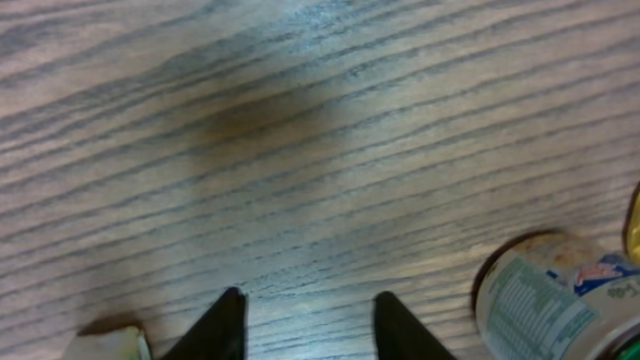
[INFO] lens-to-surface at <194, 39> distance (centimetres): 12.4
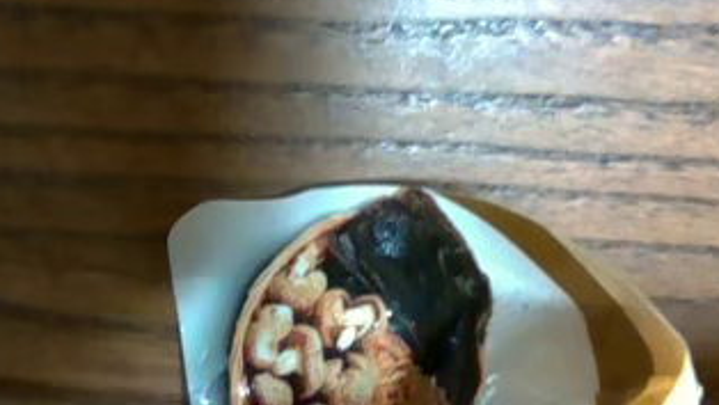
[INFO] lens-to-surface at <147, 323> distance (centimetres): 8.1
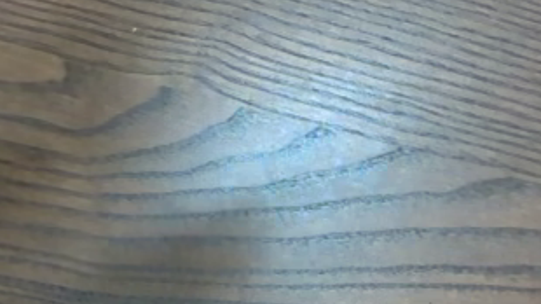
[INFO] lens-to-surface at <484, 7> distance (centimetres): 23.6
